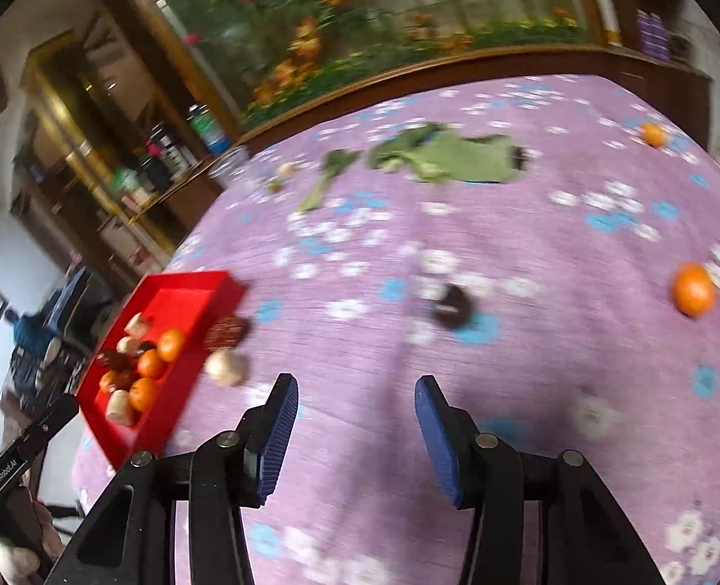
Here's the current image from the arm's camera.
**closer one? the spot at (x=154, y=253) / the spot at (x=271, y=461)**
the spot at (x=271, y=461)

**distance camera the spot at (x=377, y=347)
Give it in inches. Roughly is fine. Say it as you would aloud.**
eight inches

**How much further from the lens than the spot at (x=372, y=384) is the spot at (x=235, y=123), in inches? Roughly is fine. Say it as you would aloud.**
forty-four inches

**Could you figure out which of the spot at (x=589, y=267) and the spot at (x=469, y=98) is farther away?**
the spot at (x=469, y=98)

**Measure the spot at (x=235, y=123) to the spot at (x=589, y=267), straight line. Give it in inches. Roughly is fine. Say it as you would aloud.**
sixty-five inches

**Between the spot at (x=271, y=461) and the spot at (x=154, y=253), how far is it, in inches? Roughly is fine. Say it as you would aloud.**
ninety-five inches

